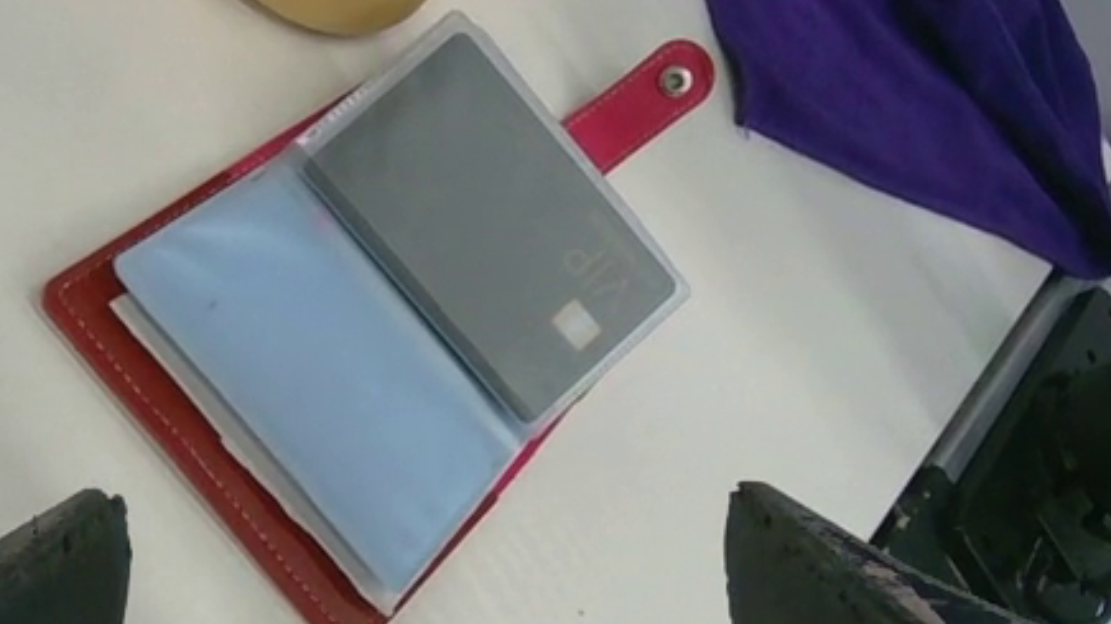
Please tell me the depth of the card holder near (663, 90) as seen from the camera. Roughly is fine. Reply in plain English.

I'd estimate 332 mm.

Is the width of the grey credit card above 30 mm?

Yes.

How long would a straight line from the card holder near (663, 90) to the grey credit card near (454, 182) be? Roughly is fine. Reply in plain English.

Around 91 mm.

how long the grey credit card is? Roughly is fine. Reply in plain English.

88 mm end to end.

